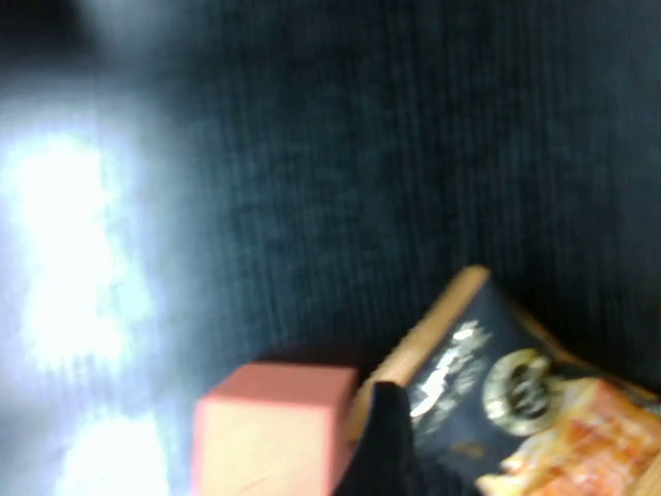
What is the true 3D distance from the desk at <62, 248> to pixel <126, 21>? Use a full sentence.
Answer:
The real-world distance between the desk at <62, 248> and pixel <126, 21> is approximately 8.3 centimeters.
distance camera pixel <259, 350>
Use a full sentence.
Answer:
Along the camera's viewing axis, pixel <259, 350> is 21.6 centimeters out.
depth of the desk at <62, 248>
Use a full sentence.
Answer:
The desk at <62, 248> has a depth from the camera of 22.8 centimeters.
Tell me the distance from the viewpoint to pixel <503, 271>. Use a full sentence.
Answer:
Seen from the camera, pixel <503, 271> lies at a depth of 19.9 centimeters.
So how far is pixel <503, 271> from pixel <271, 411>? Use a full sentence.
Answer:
Taking depth into account, pixel <503, 271> and pixel <271, 411> are 8.5 centimeters apart.
